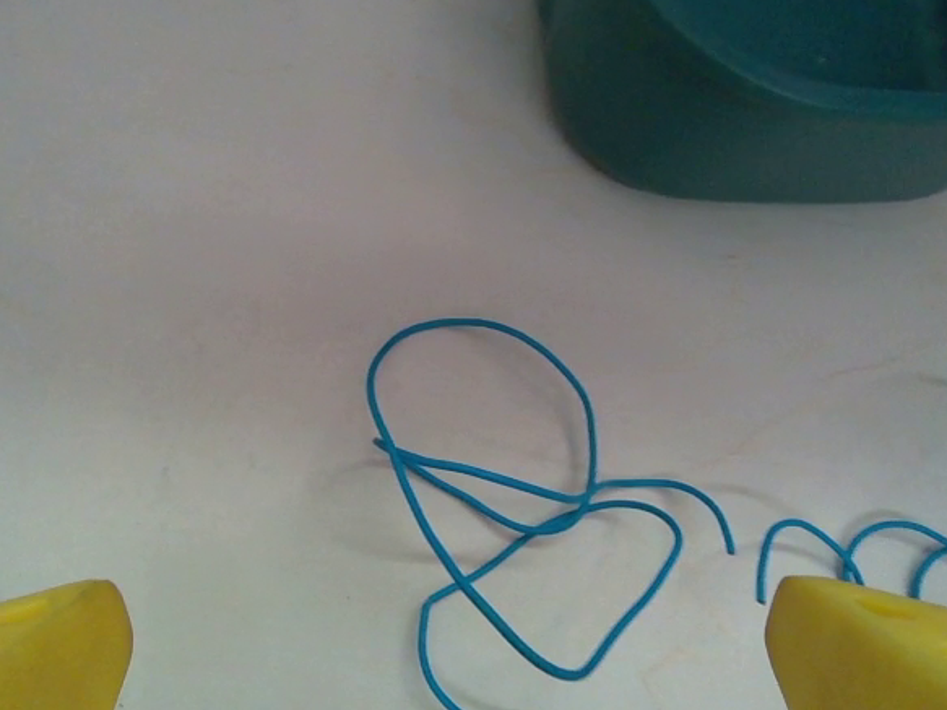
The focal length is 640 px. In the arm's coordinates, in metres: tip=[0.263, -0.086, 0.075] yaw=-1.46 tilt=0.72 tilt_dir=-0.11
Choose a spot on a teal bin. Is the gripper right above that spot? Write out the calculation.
Teal bin: pixel (697, 91)
Where the gripper would land: (398, 583)
Gap right in the picture ≈ 0.054 m
Gap up in the picture ≈ 0.100 m
Picture right, in the arm's axes = (cos(yaw), sin(yaw)) = (cos(-1.46), sin(-1.46)) = (0.111, -0.994)
Picture up, in the arm's axes = (-sin(yaw), cos(yaw)) = (0.994, 0.111)
Move = gap right * picture right + gap up * picture up = 0.054 * (0.111, -0.994) + 0.100 * (0.994, 0.111) = (0.105, -0.043) m
Target = tip + move = (0.263, -0.086) + (0.105, -0.043) = (0.368, -0.129) m
Length of the move = sqrt(0.105^2 + (-0.043)^2) = 0.113 m
Lined up (within 0.02 m)? 0.113 >= 0.02, so no
